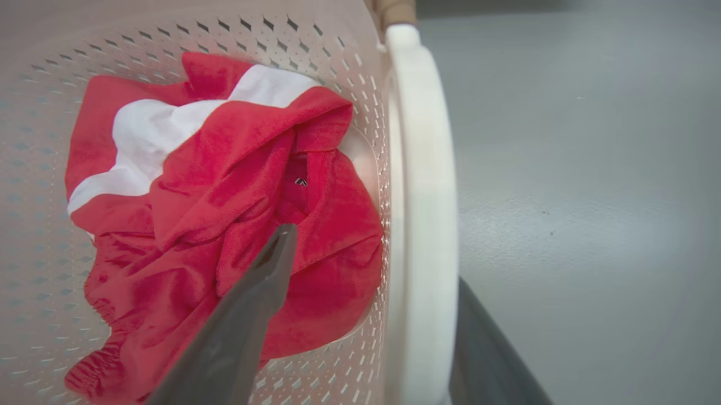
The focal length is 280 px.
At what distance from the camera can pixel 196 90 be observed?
164 mm

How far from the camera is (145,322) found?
5.65 inches

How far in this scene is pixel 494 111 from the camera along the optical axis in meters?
0.191

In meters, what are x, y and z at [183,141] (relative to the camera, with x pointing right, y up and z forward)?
(-0.095, 0.044, 0.147)

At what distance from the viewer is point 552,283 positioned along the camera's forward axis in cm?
18.3

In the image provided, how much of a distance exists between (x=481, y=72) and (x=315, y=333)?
20.4cm

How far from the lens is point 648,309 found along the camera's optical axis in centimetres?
16.8

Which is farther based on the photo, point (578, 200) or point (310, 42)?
point (578, 200)

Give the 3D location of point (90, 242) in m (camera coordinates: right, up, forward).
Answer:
(-0.210, -0.015, 0.207)

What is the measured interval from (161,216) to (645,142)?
29.2 centimetres

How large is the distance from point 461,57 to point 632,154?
12.9 centimetres

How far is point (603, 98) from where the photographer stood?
17.4 centimetres

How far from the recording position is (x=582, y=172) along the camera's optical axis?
17.8 cm

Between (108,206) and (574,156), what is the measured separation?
11.57 inches

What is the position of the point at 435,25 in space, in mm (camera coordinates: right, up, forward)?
(54, 145, 200)

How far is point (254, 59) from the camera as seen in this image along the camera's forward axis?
0.155 metres

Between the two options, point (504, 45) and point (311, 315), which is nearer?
point (311, 315)

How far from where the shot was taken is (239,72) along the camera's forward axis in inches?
6.00

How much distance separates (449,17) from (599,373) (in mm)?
266

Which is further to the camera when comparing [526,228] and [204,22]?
[526,228]

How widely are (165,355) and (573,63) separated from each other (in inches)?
11.70
